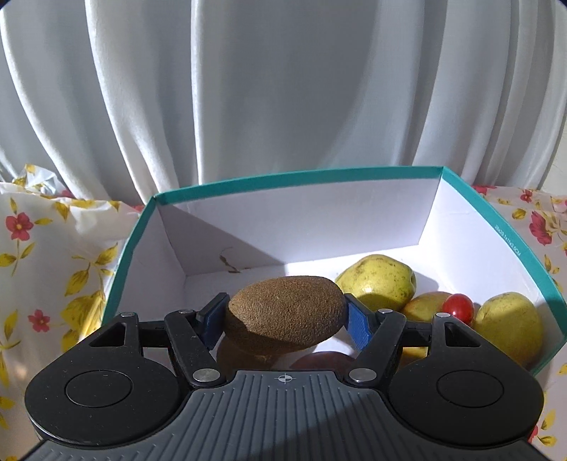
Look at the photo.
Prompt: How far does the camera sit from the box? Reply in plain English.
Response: The camera sees the box at a depth of 15.4 centimeters.

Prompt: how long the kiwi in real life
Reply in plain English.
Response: The longest side of the kiwi is approximately 6.1 centimeters.

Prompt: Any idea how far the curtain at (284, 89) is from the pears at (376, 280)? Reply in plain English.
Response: As the crow flies, the curtain to the pears is 25.0 centimeters.

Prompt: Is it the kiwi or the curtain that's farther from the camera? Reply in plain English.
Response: Between the curtain and the kiwi, the one that lies farther from the camera is the curtain.

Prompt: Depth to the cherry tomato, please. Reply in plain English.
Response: Seen from the camera, the cherry tomato lies at a depth of 14.7 centimeters.

